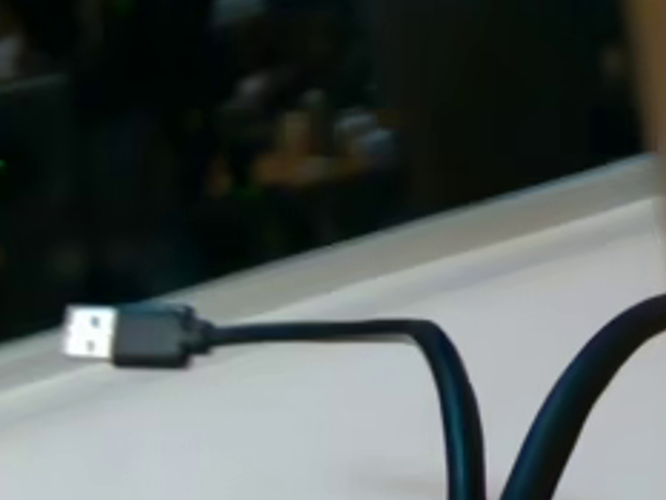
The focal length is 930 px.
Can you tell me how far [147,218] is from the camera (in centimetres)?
62.7

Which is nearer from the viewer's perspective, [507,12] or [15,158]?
[507,12]

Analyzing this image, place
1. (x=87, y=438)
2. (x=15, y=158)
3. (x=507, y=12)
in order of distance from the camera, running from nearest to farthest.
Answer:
(x=87, y=438), (x=507, y=12), (x=15, y=158)

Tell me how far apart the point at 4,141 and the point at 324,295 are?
0.277 metres

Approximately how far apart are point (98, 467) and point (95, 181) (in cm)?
22.0

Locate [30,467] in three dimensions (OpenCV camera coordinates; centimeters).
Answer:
(-15.3, 11.2, 48.8)

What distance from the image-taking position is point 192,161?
0.634m

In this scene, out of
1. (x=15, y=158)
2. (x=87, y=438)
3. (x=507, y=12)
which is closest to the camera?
(x=87, y=438)

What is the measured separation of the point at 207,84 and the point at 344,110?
0.310 feet

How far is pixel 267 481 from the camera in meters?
0.509

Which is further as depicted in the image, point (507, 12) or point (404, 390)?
point (507, 12)

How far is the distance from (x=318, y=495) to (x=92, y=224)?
0.782 ft

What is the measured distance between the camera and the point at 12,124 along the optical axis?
2.131ft

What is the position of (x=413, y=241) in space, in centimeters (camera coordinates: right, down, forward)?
(4.4, -0.4, 49.8)

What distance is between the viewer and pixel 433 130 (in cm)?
61.7

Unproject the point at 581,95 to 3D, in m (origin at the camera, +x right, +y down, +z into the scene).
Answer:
(0.169, -0.104, 0.623)

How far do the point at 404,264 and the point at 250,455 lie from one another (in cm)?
13.3

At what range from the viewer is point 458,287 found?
0.492m

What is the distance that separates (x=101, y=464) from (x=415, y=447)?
168 millimetres

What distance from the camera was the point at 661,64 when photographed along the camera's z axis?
0.447 m

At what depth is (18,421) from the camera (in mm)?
482

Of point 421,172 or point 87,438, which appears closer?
point 87,438

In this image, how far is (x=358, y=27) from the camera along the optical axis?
1.973 ft
